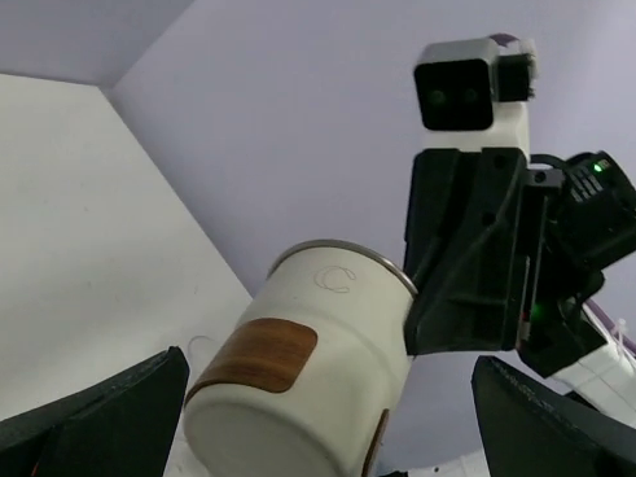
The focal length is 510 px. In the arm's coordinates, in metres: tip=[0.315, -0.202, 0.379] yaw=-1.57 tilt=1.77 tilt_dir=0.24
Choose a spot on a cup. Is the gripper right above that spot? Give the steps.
Cup: pixel (290, 406)
Where the gripper would land: (278, 395)
Offset right in the picture ≈ 0.004 m
Offset up in the picture ≈ -0.003 m
Picture right, in the arm's axes = (cos(yaw), sin(yaw)) = (cos(-1.57), sin(-1.57)) = (0.001, -1.000)
Picture up, in the arm's axes = (-sin(yaw), cos(yaw)) = (1.000, 0.001)
Move = offset right * picture right + offset up * picture up = 0.004 * (0.001, -1.000) + (-0.003) * (1.000, 0.001) = (-0.003, -0.004) m
Target = tip + move = (0.315, -0.202) + (-0.003, -0.004) = (0.312, -0.206) m
Distance to move = sqrt((-0.003)^2 + (-0.004)^2) = 0.005 m
Lined up (within 0.02 m)? 0.005 < 0.02, so yes
